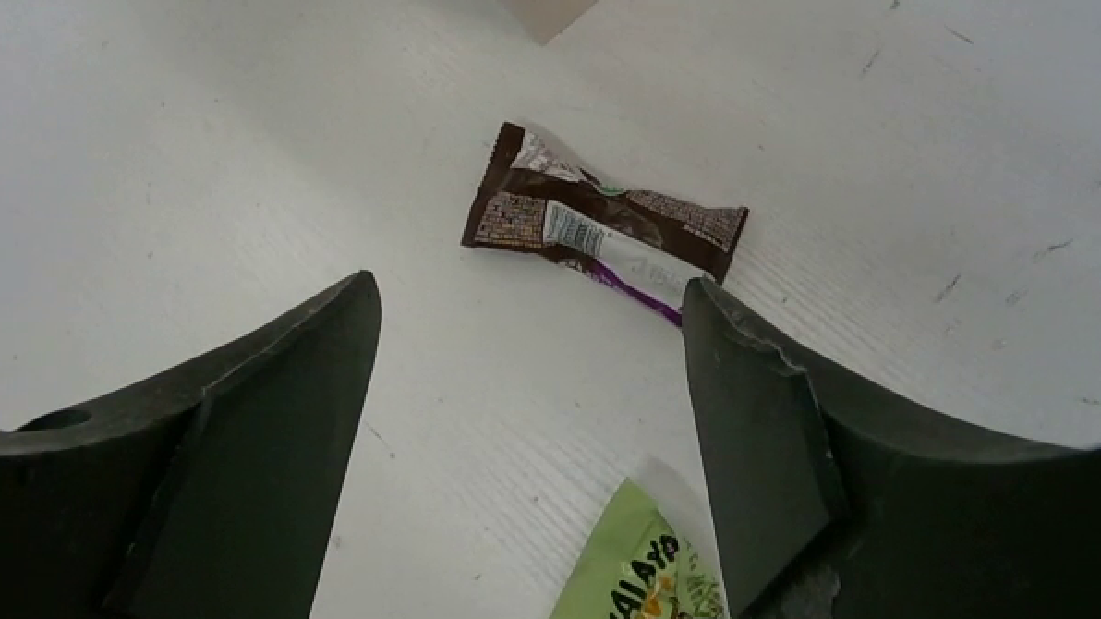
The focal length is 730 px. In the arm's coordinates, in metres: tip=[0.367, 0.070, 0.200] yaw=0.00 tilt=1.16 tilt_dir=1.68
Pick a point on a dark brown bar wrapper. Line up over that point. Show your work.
Dark brown bar wrapper: pixel (640, 241)
Going straight down, the gripper lands at: (642, 354)
Error right in the picture: about 0.003 m
Error up in the picture: about 0.045 m
Picture right, in the arm's axes = (cos(yaw), sin(yaw)) = (cos(0.00), sin(0.00)) = (1.000, 0.000)
Picture up, in the arm's axes = (-sin(yaw), cos(yaw)) = (0.000, 1.000)
Move = error right * picture right + error up * picture up = 0.003 * (1.000, 0.000) + 0.045 * (0.000, 1.000) = (0.003, 0.045) m
Target = tip + move = (0.367, 0.070) + (0.003, 0.045) = (0.370, 0.115) m
Distance to move = sqrt(0.003^2 + 0.045^2) = 0.045 m
Lined up to begin with (within 0.02 m)? 0.045 >= 0.02, so no
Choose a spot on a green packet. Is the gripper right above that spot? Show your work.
Green packet: pixel (640, 590)
Going straight down, the gripper lands at: (642, 354)
Error right in the picture: about 0.000 m
Error up in the picture: about -0.092 m
Picture right, in the arm's axes = (cos(yaw), sin(yaw)) = (cos(0.00), sin(0.00)) = (1.000, 0.000)
Picture up, in the arm's axes = (-sin(yaw), cos(yaw)) = (0.000, 1.000)
Move = error right * picture right + error up * picture up = 0.000 * (1.000, 0.000) + (-0.092) * (0.000, 1.000) = (0.000, -0.092) m
Target = tip + move = (0.367, 0.070) + (0.000, -0.092) = (0.367, -0.022) m
Distance to move = sqrt(0.000^2 + (-0.092)^2) = 0.092 m
Lined up (within 0.02 m)? 0.092 >= 0.02, so no
